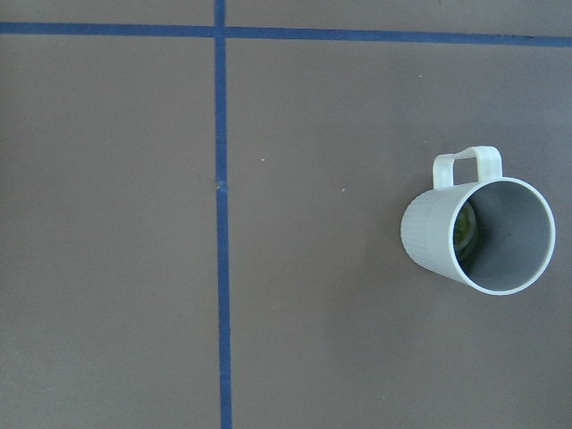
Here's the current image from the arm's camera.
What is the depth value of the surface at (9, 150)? 34.4 centimeters
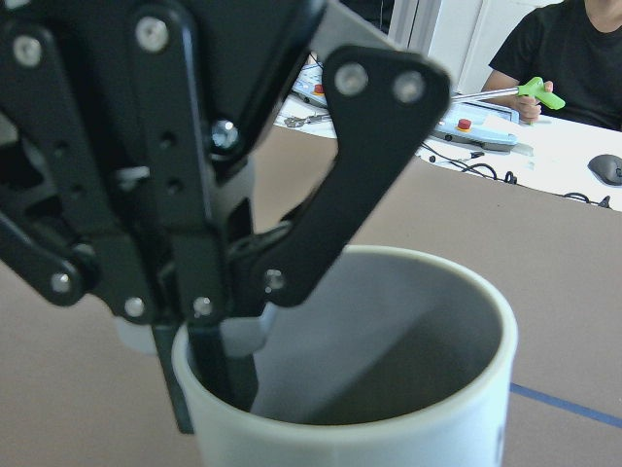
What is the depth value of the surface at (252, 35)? 8.3 centimeters
